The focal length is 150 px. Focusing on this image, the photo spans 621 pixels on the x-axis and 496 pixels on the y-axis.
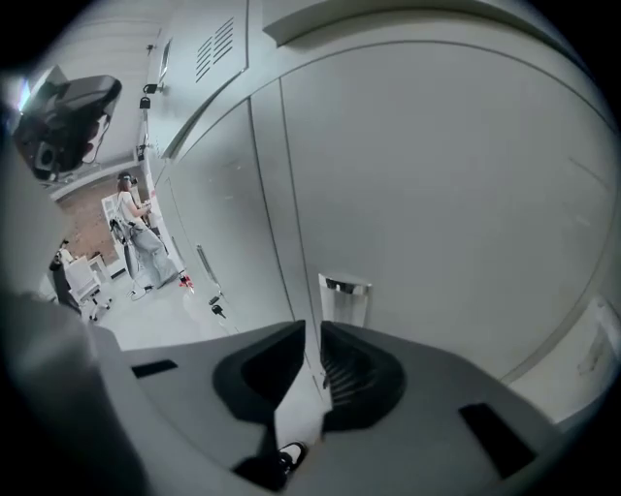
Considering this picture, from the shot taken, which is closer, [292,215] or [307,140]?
[307,140]

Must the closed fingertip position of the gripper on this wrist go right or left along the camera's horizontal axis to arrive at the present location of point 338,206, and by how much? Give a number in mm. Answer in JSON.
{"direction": "right", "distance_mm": 24}

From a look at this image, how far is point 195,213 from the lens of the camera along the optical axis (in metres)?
0.202

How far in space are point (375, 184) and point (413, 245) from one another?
0.043 metres

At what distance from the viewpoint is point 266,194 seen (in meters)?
0.115

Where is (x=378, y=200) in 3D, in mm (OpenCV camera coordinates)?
(38, -28, 78)

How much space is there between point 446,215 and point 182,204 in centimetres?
36.3

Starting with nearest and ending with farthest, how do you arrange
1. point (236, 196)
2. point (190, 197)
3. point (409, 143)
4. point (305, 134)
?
point (409, 143) < point (305, 134) < point (236, 196) < point (190, 197)

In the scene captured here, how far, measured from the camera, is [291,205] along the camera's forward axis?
4.29 inches

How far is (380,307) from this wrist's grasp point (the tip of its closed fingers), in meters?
0.065

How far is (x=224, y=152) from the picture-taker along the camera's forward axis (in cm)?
11.5

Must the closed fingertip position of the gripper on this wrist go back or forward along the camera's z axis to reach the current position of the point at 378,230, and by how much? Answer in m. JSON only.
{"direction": "back", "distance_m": 0.021}

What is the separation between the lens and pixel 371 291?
0.109 m

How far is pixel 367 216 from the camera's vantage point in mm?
86

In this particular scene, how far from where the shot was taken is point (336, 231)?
0.331ft

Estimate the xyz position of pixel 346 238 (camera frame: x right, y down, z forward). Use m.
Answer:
(0.024, -0.006, 0.100)

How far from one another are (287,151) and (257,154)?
0.098ft

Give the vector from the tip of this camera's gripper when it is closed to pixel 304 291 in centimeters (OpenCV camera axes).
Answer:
(-0.1, -0.7, 4.4)

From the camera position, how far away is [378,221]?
8.4 cm

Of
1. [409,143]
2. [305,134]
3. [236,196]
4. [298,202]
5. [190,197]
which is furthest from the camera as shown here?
[190,197]

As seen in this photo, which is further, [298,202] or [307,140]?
[298,202]

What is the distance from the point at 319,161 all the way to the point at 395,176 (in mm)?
45

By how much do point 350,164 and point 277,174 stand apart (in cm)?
5.5

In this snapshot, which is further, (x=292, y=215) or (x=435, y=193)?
(x=292, y=215)

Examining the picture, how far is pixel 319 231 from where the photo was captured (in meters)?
0.108

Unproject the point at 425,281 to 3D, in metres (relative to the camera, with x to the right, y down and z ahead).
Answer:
(0.077, 0.023, 0.084)
